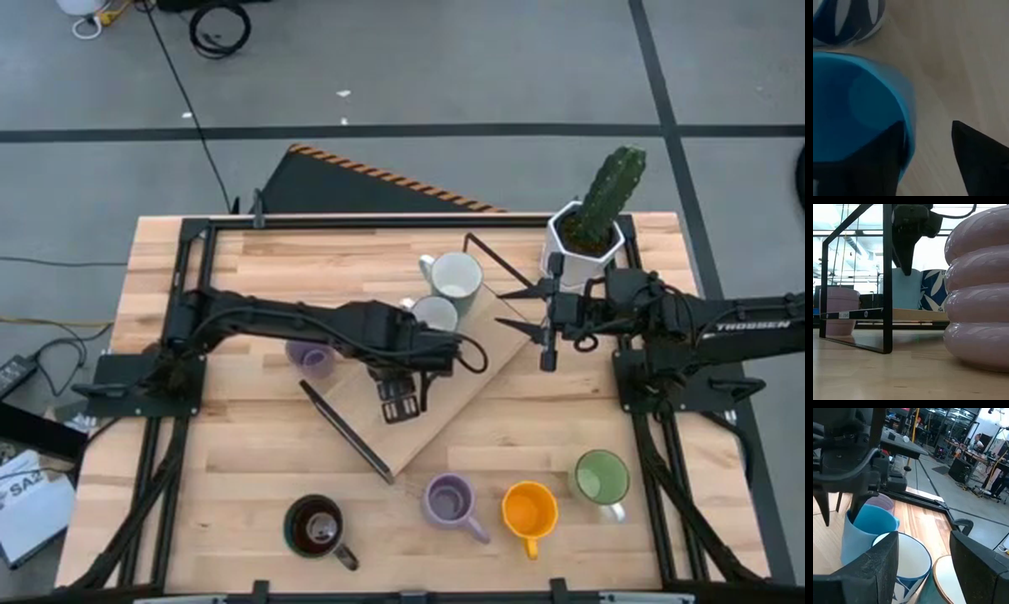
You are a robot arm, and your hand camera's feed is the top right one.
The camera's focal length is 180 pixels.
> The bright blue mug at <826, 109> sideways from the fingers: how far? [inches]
The lateral offset of the bright blue mug at <826, 109> from the gripper fingertips is 3in to the left.
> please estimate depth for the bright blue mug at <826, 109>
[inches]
Seen from the camera, the bright blue mug at <826, 109> lies at a depth of 6in.
